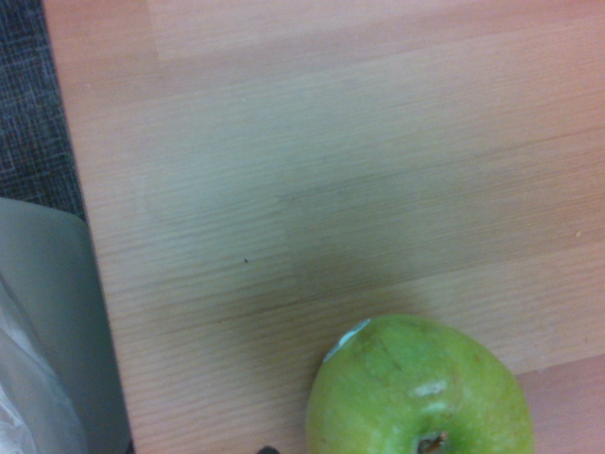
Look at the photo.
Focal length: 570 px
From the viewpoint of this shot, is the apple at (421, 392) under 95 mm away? Nope.
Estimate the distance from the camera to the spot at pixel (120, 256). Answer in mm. 228 mm.
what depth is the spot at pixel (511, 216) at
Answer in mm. 239 mm.
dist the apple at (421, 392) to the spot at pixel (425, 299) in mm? 74 mm.
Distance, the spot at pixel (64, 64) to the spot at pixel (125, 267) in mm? 83 mm.
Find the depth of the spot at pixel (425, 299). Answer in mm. 236 mm.
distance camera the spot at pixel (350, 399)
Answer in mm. 173 mm.
